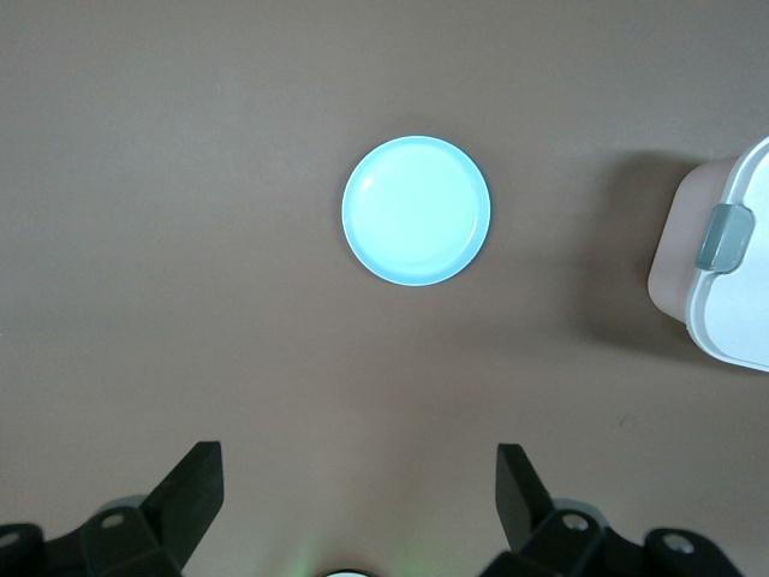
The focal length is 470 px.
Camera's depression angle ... 79 deg
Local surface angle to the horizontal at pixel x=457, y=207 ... 4 deg
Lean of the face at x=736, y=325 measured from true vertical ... 89 deg
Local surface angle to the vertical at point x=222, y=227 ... 90 deg
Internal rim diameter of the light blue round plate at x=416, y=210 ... 16.8 centimetres
